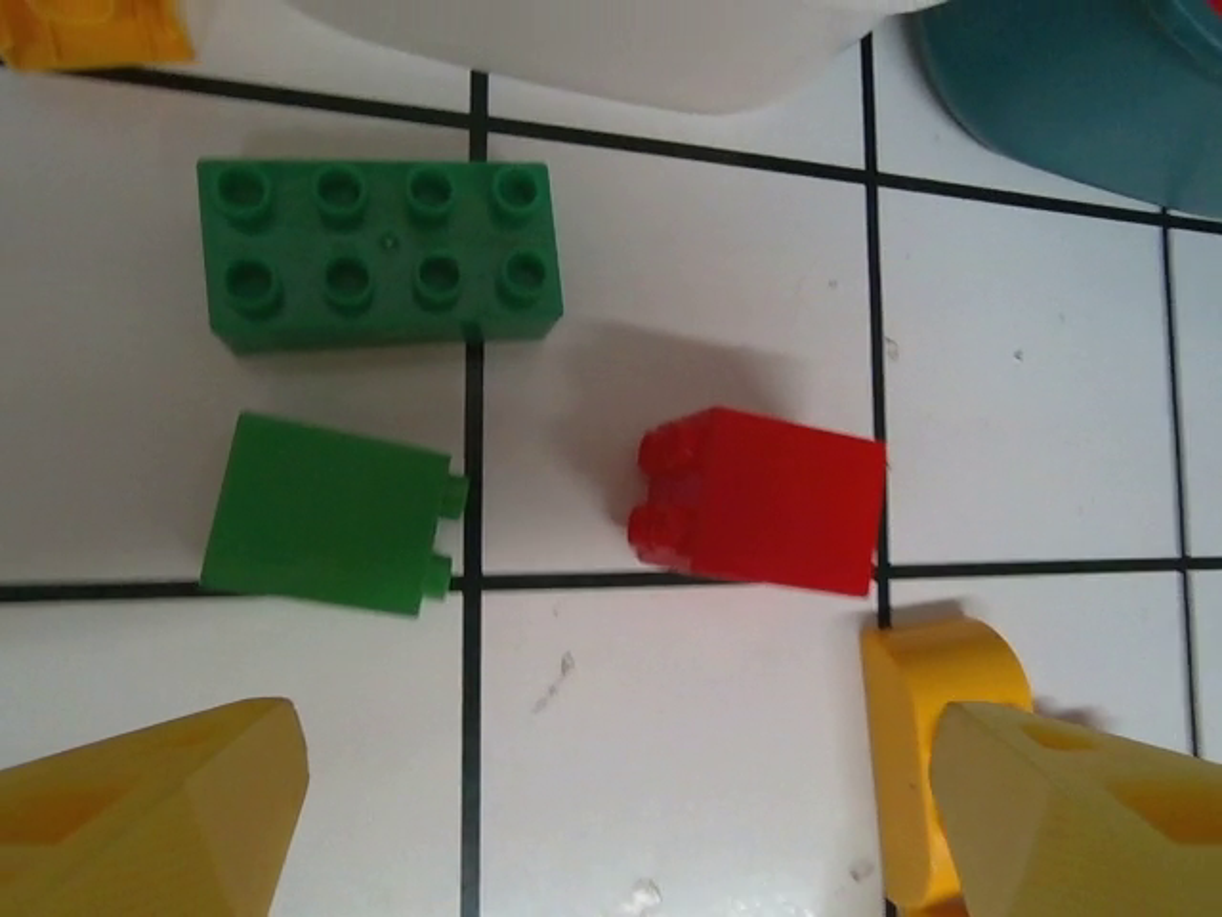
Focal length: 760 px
> If a tape measure were stretched from the long green lego at (377, 253) to the red lego at (764, 501), which way would it unroll in the image, right or left?
Right
> If x increases rightward in the image, is the image x of the red lego at (764, 501) minus the image x of the long green lego at (377, 253) positive or negative?
Positive
> If the photo is trimmed a little at a time from the bottom, which of the long green lego at (377, 253) or the red lego at (764, 501) gets cut off first?
The red lego
